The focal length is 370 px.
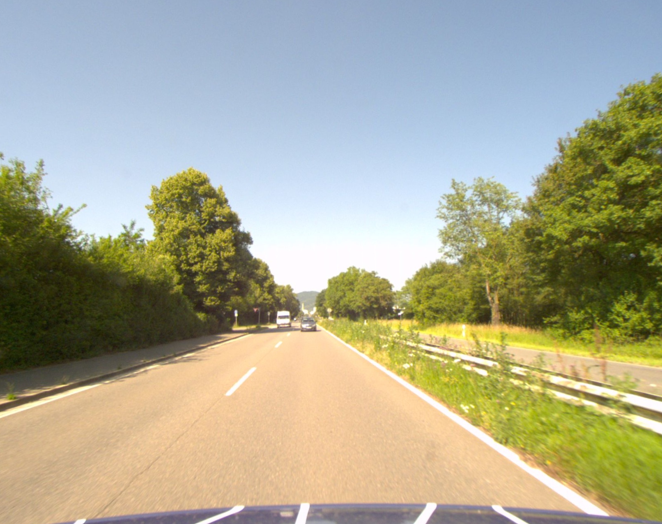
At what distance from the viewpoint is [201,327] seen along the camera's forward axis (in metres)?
28.1

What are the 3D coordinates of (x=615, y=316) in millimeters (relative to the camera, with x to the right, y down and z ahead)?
(13804, 2813, 19160)

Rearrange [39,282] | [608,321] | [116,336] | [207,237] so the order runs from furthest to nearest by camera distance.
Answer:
[207,237], [608,321], [116,336], [39,282]

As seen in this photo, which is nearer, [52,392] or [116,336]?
[52,392]

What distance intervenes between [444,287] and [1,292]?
41600mm

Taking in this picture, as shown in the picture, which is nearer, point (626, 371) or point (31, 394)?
point (31, 394)

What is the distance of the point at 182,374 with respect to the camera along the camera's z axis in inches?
419

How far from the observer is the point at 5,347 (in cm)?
956

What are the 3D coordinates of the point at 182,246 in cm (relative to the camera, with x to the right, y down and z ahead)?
(-1484, -140, 3638)

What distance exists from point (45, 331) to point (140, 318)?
6384mm

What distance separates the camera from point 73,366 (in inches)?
472

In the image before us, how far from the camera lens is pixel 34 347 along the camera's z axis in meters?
10.8

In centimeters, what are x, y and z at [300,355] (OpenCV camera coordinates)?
(-135, 394, 1519)

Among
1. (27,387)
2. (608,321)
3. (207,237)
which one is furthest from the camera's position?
(207,237)

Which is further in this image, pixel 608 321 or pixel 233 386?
pixel 608 321

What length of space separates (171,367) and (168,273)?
13100 mm

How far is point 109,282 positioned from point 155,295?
17.1 ft

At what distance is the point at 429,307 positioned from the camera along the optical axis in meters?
44.2

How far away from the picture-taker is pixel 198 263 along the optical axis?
1284 inches

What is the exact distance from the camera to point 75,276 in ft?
43.3

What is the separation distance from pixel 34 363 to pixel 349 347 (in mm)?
12643

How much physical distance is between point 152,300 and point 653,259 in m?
24.7

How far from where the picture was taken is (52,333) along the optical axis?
1159 cm
